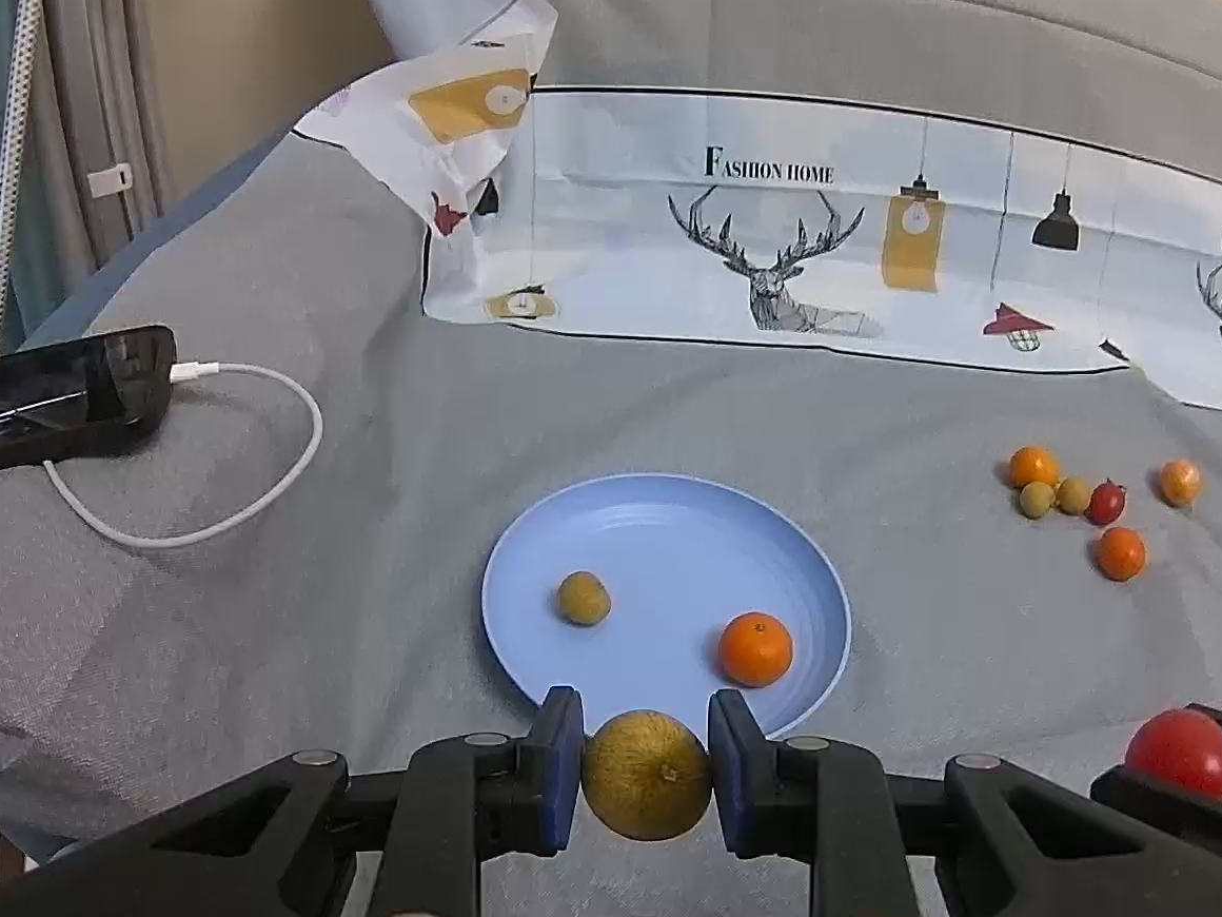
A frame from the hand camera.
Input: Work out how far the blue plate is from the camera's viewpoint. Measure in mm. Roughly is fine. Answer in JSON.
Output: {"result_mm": 464}
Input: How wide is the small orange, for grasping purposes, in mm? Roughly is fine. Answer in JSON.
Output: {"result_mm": 39}
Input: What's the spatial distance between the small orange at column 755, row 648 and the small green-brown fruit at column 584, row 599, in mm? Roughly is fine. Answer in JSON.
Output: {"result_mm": 92}
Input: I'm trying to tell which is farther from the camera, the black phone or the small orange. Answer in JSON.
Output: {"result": "small orange"}
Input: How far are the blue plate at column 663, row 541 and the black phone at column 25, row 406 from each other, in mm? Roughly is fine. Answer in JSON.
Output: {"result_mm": 349}
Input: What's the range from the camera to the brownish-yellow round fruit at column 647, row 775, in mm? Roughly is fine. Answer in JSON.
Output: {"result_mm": 125}
